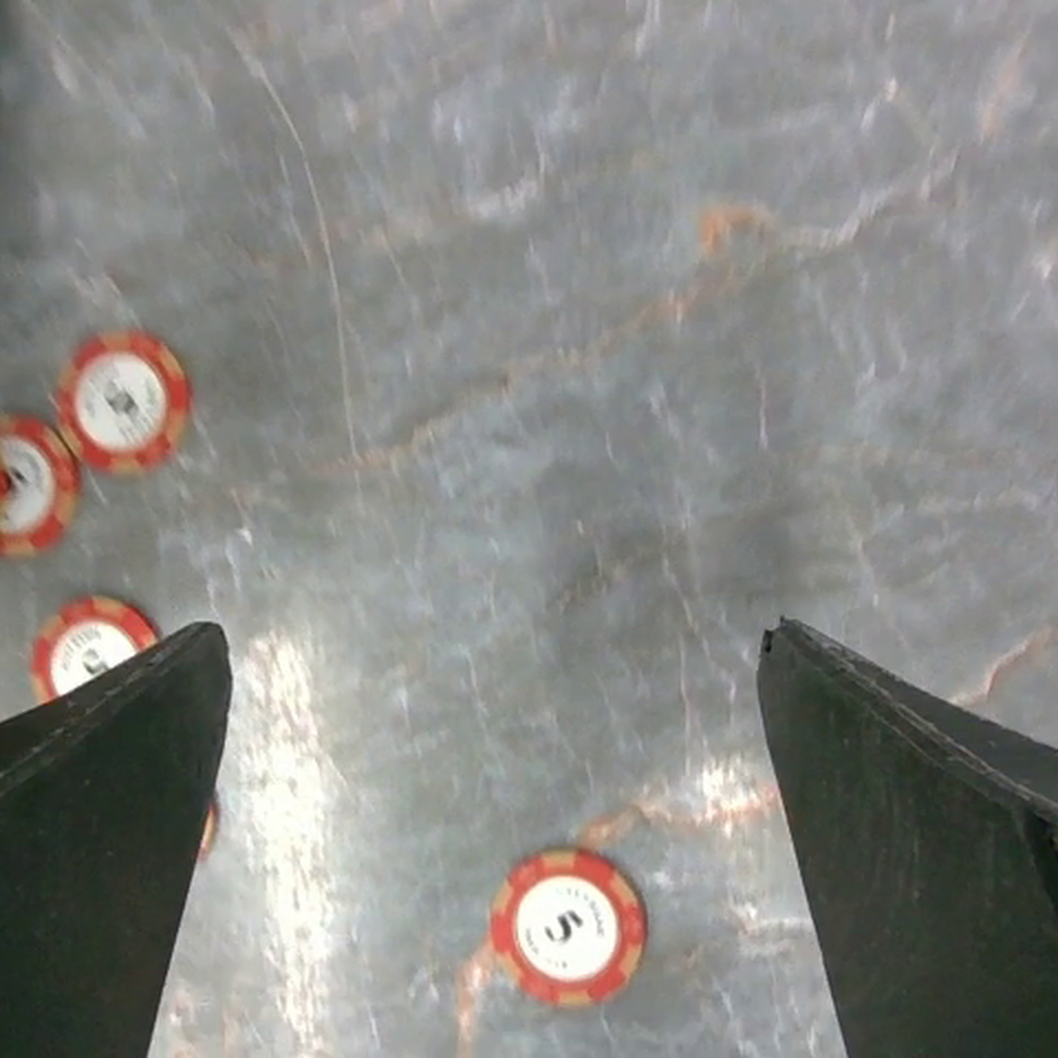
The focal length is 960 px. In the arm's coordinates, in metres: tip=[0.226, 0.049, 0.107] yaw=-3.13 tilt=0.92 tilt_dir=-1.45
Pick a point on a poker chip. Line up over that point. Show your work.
Poker chip: pixel (567, 931)
Spot straight below the gripper: (550, 605)
Offset right in the image: about 0.005 m
Offset up in the image: about -0.085 m
Image right, in the arm's axes = (cos(yaw), sin(yaw)) = (cos(-3.13), sin(-3.13)) = (-1.000, -0.012)
Image up, in the arm's axes = (-sin(yaw), cos(yaw)) = (0.012, -1.000)
Move = offset right * image right + offset up * image up = 0.005 * (-1.000, -0.012) + (-0.085) * (0.012, -1.000) = (-0.006, 0.085) m
New position = tip + move = (0.226, 0.049) + (-0.006, 0.085) = (0.220, 0.134) m
Distance to move = sqrt((-0.006)^2 + 0.085^2) = 0.085 m
Lined up already (within 0.02 m)? 0.085 >= 0.02, so no
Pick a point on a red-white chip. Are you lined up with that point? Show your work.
Red-white chip: pixel (95, 633)
Spot straight below the gripper: (550, 605)
Offset right in the image: about -0.126 m
Offset up in the image: about -0.009 m
Image right, in the arm's axes = (cos(yaw), sin(yaw)) = (cos(-3.13), sin(-3.13)) = (-1.000, -0.012)
Image up, in the arm's axes = (-sin(yaw), cos(yaw)) = (0.012, -1.000)
Move = offset right * image right + offset up * image up = -0.126 * (-1.000, -0.012) + (-0.009) * (0.012, -1.000) = (0.126, 0.011) m
New position = tip + move = (0.226, 0.049) + (0.126, 0.011) = (0.352, 0.060) m
Distance to move = sqrt(0.126^2 + 0.011^2) = 0.126 m
Lined up (within 0.02 m)? 0.126 >= 0.02, so no
